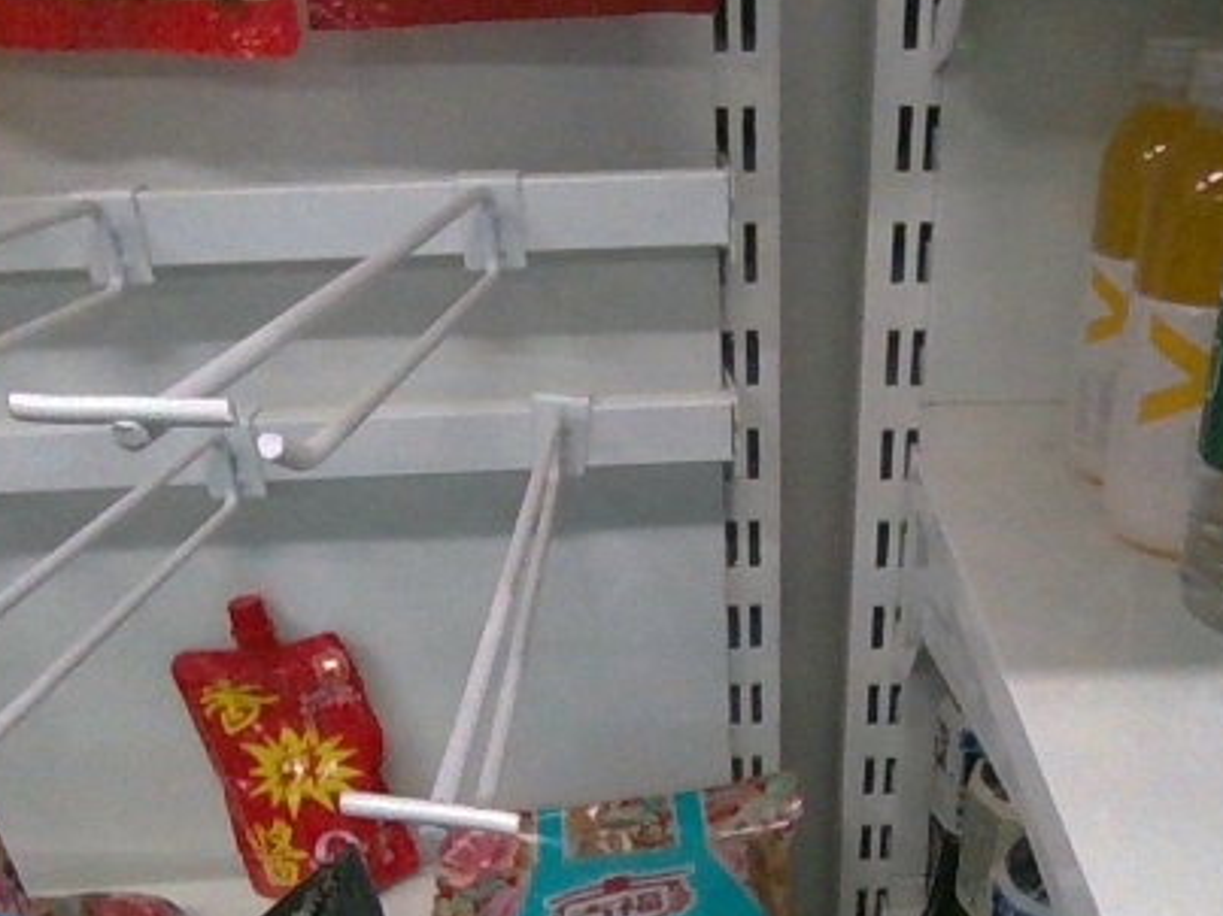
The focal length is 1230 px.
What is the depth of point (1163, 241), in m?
0.442
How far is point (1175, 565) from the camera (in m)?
0.488
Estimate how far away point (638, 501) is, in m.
0.605
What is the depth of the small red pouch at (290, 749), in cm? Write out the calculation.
True span ≈ 8.4 cm
Endpoints: (224, 775), (374, 719)
Span in pixels = sqrt((374 - 224)^2 + (775 - 719)^2) = 160 px
Depth = focal length * true span / span in pixels = 1230 * 8.4 / 160 = 64.6 cm
